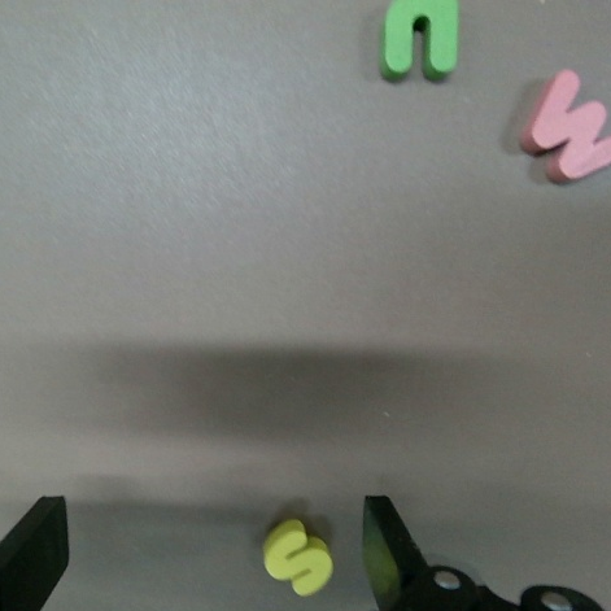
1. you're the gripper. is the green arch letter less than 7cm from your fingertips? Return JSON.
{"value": false}
